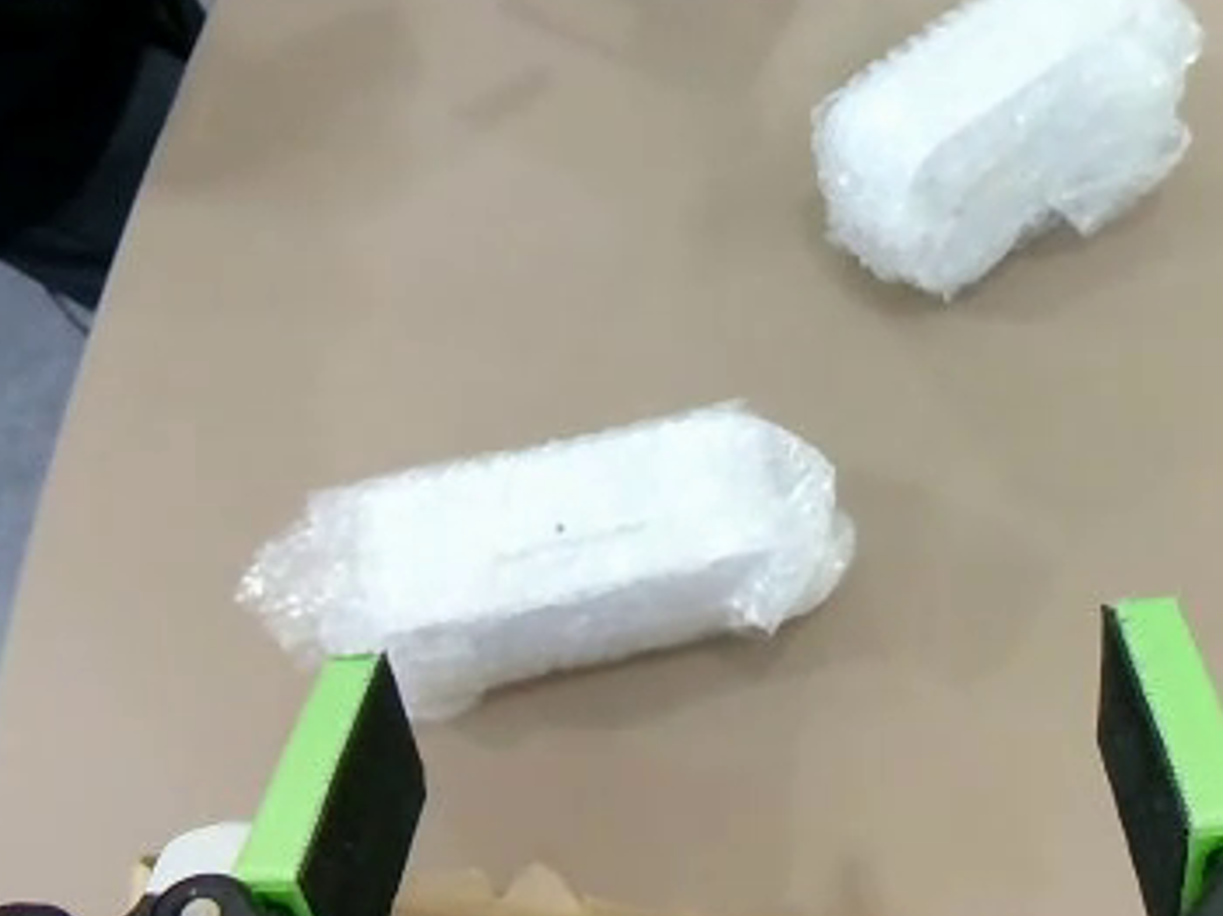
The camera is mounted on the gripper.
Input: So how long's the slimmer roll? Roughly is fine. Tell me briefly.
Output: At full length, the slimmer roll measures close to 17cm.
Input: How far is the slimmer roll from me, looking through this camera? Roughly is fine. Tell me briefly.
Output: From where the picture was taken, the slimmer roll is about 37cm away.
